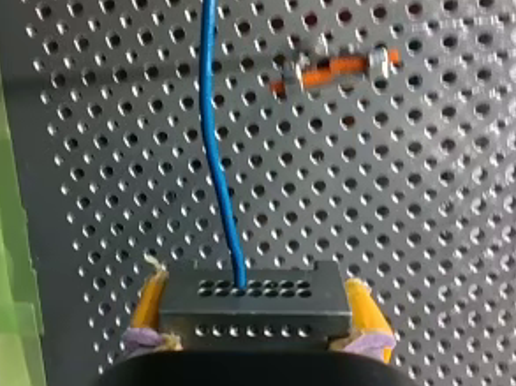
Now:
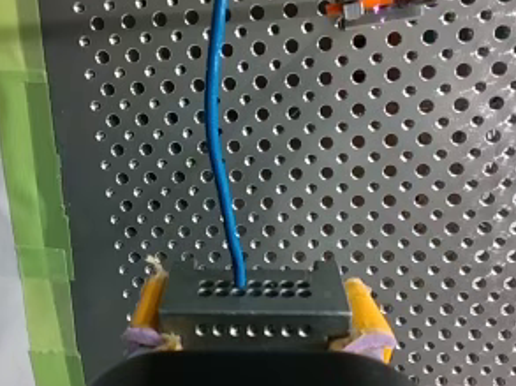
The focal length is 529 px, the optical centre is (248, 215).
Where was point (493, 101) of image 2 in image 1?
[445, 143]
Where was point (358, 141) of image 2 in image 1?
[319, 187]
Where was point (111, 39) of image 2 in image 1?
[73, 95]
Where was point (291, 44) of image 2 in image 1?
[249, 97]
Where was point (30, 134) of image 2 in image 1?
out of view
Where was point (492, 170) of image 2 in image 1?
[449, 208]
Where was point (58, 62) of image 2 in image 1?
[21, 119]
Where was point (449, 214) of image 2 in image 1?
[412, 252]
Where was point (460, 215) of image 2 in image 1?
[422, 253]
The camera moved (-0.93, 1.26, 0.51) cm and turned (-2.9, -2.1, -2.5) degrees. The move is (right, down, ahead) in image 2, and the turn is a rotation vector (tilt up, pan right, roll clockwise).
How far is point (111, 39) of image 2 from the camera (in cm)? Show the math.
Same point in image 1: (73, 95)
Lens distortion: small
Without the rotation = (73, 95) rotated by (2.9, 2.1, 2.5) degrees = (98, 61)
Disparity in y = 61 - 39 = 22 px
Pixels from centre = 61 - 215 = -154 px
Depth = (focal length * move down - pixels from centre * move ahead) / disparity = (529 * 1.26 - (-154) * 0.51) / 22 = (666.54 - (-78.54)) / 22 = 745.08 / 22 = 33.9 cm
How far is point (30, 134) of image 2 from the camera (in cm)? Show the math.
Same point in image 1: out of view, so can't triangulate
Estimated depth ≈ 36.6 cm
